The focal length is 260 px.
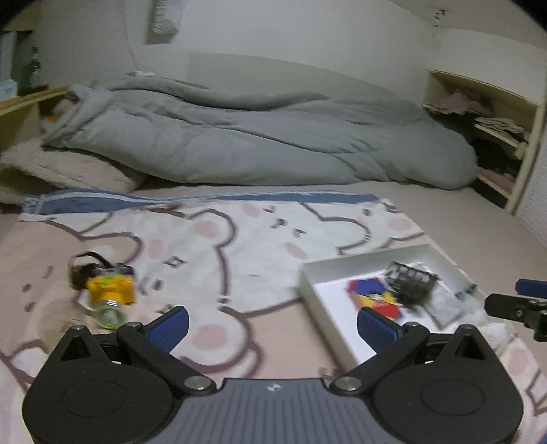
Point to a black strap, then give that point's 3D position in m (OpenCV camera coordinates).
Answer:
(99, 257), at (-0.290, 0.013, 0.355)

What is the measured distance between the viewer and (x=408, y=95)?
1.21 m

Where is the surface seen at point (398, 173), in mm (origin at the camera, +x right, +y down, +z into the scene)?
(482, -294, 869)

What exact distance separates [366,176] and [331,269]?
0.57m

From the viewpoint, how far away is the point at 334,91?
1.12 metres

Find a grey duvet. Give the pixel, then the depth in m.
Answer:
(256, 143), 0.699 m

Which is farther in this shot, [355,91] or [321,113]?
[355,91]

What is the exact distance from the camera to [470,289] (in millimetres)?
375

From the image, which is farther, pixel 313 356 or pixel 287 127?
pixel 287 127

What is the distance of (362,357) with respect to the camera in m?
0.30

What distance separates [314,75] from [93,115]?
1.03 meters

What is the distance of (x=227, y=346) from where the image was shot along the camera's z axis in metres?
0.30

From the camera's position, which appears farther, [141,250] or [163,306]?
[141,250]

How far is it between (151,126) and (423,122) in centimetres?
129.3

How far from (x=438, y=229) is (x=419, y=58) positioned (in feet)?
4.17

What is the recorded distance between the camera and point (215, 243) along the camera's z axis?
0.45 metres

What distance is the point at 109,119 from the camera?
0.49 m

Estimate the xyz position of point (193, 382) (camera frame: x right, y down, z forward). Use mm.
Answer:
(-22, 36, 60)

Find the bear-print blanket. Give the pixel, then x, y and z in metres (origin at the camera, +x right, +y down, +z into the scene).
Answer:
(239,239), at (-0.061, -0.019, 0.465)

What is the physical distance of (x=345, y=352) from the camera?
27.1 cm

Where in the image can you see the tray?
[309, 277]
